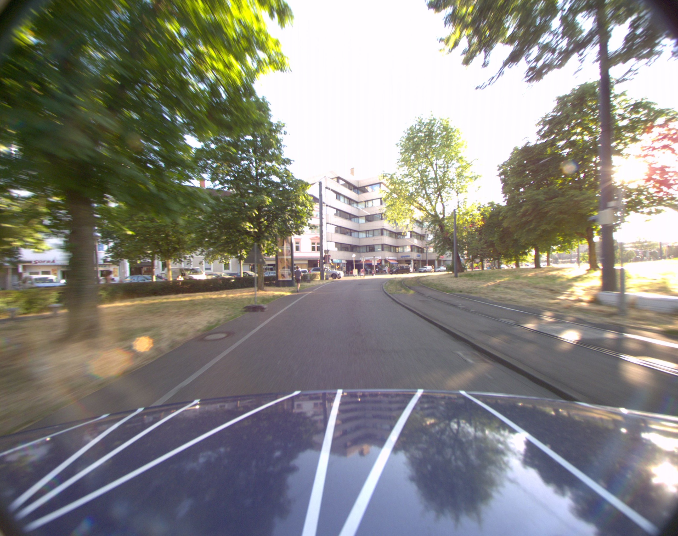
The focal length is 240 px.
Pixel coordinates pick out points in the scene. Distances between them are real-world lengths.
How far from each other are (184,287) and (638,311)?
63.1 ft

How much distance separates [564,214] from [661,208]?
487 centimetres

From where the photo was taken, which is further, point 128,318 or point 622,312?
point 128,318

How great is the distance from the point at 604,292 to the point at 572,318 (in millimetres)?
3033

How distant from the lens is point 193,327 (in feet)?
21.8

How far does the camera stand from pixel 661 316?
609 centimetres

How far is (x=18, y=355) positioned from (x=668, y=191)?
3331 centimetres

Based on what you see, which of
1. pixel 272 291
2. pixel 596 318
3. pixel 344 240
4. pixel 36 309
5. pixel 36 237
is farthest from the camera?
pixel 344 240

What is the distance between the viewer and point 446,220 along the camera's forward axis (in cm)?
3009

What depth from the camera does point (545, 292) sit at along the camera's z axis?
1039 centimetres

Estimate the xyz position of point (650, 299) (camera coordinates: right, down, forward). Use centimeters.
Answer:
(972, 89, 746)

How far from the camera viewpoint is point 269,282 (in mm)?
19579

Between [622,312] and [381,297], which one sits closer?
[622,312]

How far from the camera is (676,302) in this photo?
22.0 feet

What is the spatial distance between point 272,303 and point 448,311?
25.2ft

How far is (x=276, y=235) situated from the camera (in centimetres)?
1362

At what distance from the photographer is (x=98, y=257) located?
32.0 m

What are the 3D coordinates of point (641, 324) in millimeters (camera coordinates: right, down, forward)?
(7133, 1269, 5636)

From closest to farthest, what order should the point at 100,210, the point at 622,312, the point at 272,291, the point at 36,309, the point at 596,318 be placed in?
the point at 100,210
the point at 622,312
the point at 596,318
the point at 36,309
the point at 272,291

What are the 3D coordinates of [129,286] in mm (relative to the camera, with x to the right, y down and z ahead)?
(-10919, 806, 12309)

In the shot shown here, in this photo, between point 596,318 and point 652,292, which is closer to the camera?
point 596,318

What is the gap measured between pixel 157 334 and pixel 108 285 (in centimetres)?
2217

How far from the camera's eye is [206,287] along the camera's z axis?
1525 centimetres
